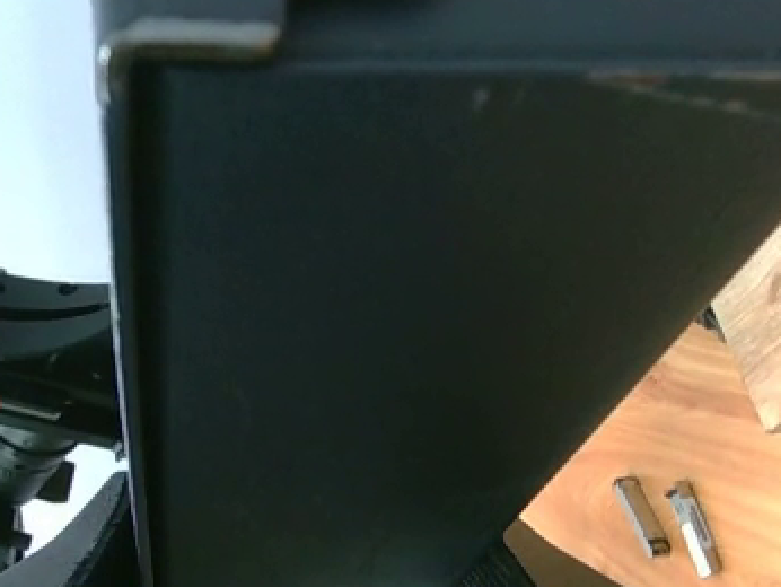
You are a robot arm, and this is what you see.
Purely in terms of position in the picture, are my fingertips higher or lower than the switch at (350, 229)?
lower

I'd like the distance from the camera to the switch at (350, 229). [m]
approximately 0.052 m

